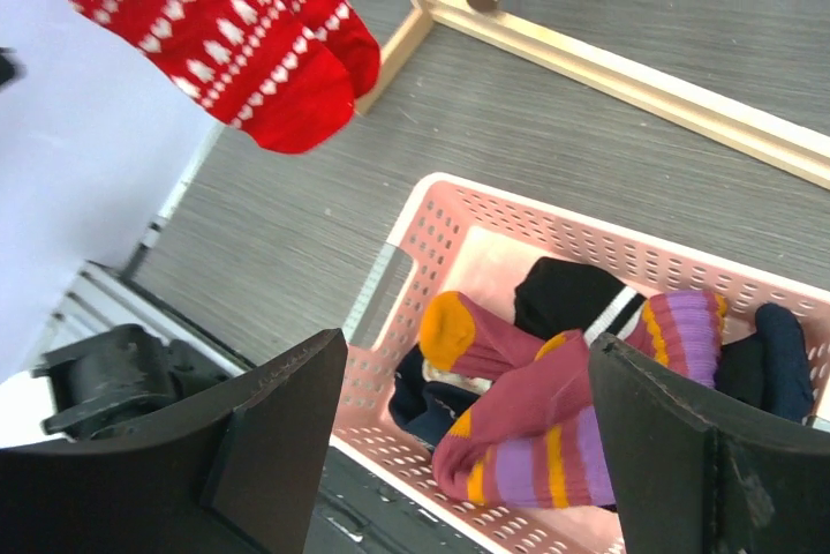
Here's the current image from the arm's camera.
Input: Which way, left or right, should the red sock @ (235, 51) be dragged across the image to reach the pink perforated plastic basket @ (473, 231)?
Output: right
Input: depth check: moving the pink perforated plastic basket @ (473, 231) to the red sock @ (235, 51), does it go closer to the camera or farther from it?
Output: closer
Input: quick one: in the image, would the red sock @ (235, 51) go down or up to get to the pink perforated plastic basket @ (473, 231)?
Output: down
